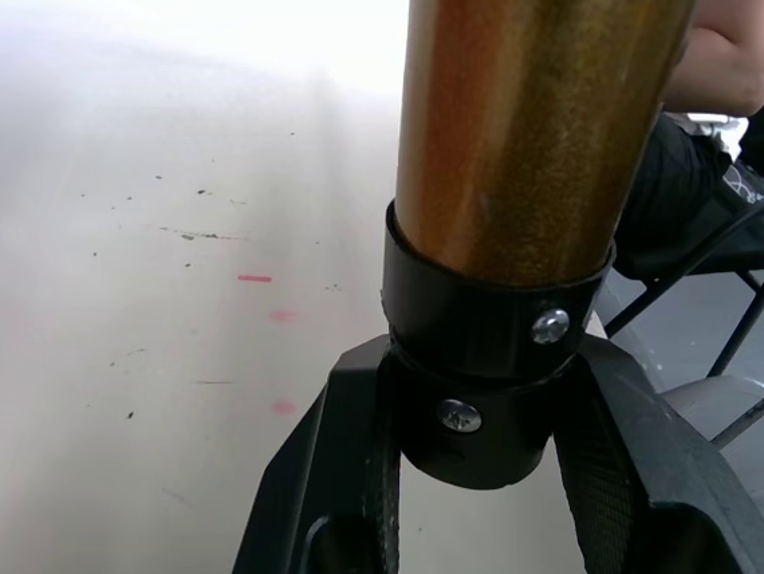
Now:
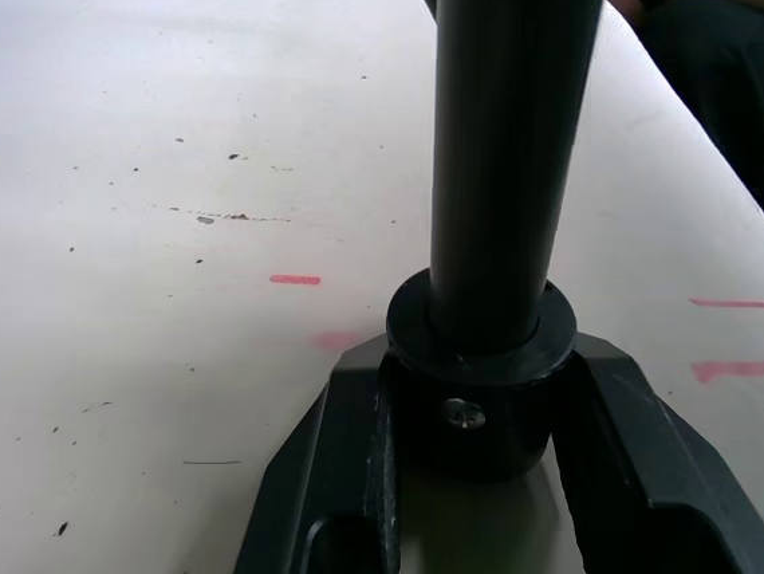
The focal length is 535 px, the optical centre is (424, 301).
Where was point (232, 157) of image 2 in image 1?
[200, 192]
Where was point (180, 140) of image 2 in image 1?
[159, 177]
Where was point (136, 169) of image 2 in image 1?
[130, 198]
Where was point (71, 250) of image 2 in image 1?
[94, 254]
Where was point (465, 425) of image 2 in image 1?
on the gripper
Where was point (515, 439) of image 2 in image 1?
on the gripper
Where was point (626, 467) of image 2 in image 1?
on the gripper
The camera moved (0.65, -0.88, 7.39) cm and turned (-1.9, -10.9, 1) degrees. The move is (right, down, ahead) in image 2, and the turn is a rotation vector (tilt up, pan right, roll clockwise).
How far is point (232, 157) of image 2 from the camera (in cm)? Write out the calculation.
Match in image 1: (200, 192)
Lens distortion: small
Without the rotation = (200, 192) rotated by (1.9, 10.9, -1) degrees = (309, 183)
Parallax in x = 309 - 232 = 77 px
Pixels from centre = 309 - 424 = -115 px
Depth = (focal length * move right - pixels from centre * move ahead) / parallax = (535 * 0.65 - (-115) * 7.39) / 77 = (347.75 - (-849.85)) / 77 = 1197.6 / 77 = 15.6 cm
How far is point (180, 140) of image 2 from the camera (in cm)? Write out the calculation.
Match in image 1: (159, 177)
Lens distortion: small
Without the rotation = (159, 177) rotated by (1.9, 10.9, -1) degrees = (273, 171)
Parallax in x = 273 - 180 = 93 px
Pixels from centre = 273 - 424 = -151 px
Depth = (focal length * move right - pixels from centre * move ahead) / parallax = (535 * 0.65 - (-151) * 7.39) / 93 = (347.75 - (-1115.89)) / 93 = 1463.64 / 93 = 15.7 cm
